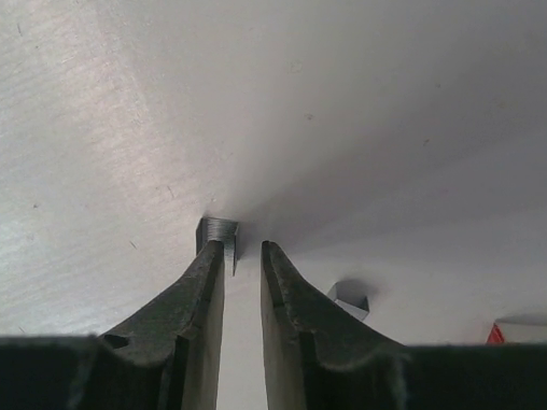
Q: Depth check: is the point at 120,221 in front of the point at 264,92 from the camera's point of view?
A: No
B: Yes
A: A: No
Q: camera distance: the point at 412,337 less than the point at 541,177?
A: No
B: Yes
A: A: No
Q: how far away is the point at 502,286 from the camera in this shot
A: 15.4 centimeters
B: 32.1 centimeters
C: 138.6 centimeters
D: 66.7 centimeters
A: A: 15.4 centimeters
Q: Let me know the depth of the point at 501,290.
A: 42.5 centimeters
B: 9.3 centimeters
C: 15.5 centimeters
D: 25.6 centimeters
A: C: 15.5 centimeters
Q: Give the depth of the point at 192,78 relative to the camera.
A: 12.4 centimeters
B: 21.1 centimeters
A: A: 12.4 centimeters
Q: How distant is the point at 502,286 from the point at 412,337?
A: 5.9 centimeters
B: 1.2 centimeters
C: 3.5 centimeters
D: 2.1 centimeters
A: C: 3.5 centimeters
